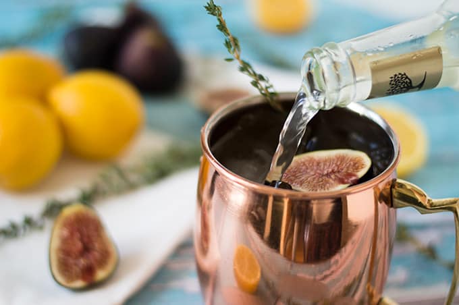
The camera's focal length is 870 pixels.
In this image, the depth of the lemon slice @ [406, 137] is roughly 54.5 cm.
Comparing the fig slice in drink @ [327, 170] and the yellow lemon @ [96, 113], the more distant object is the yellow lemon.
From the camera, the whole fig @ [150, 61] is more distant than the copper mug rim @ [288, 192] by 26.8 cm.
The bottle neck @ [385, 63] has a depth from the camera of 36.7 cm.
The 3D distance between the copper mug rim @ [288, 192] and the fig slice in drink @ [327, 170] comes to 4.6 cm.
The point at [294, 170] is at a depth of 39.9 cm.
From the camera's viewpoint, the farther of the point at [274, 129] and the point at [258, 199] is the point at [274, 129].
